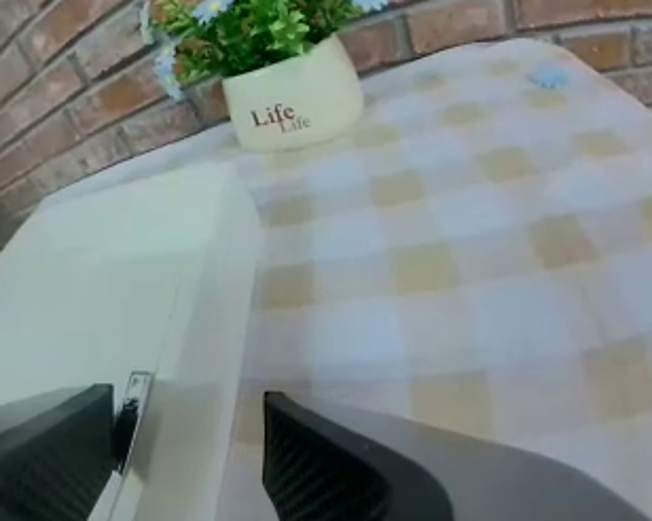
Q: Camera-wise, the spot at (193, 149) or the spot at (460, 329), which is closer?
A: The spot at (460, 329), by the look of it.
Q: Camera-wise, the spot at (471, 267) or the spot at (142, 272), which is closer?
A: The spot at (142, 272), by the look of it.
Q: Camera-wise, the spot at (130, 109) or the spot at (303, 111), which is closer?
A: The spot at (303, 111), by the look of it.
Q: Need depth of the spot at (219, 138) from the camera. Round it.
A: About 34 cm.
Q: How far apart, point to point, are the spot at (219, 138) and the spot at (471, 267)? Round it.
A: Roughly 30 cm.
